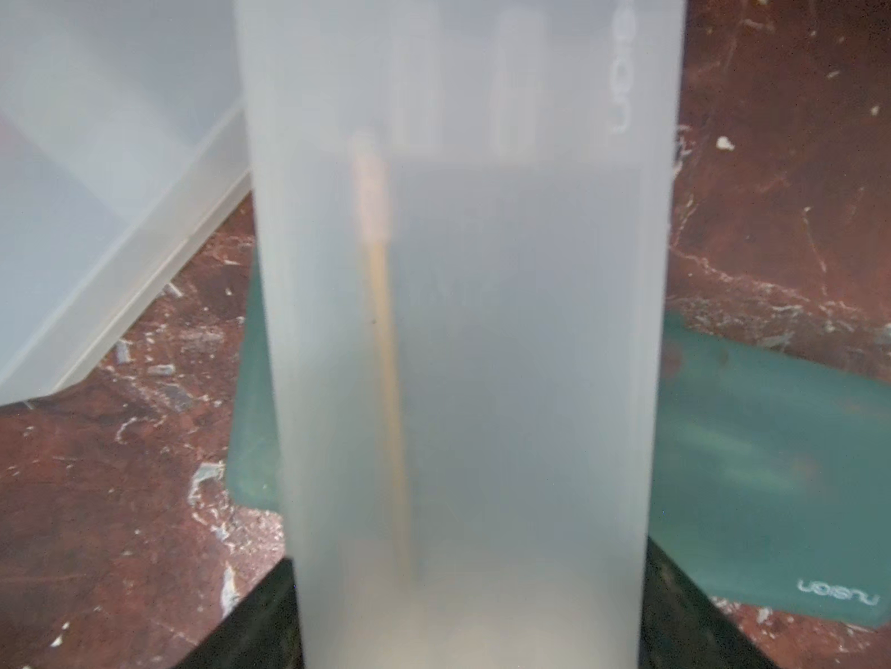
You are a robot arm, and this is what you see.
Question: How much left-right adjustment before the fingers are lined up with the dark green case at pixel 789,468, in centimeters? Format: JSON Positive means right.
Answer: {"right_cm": 8.9}

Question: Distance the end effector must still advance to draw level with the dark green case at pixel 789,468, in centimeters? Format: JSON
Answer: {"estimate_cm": 1.8}

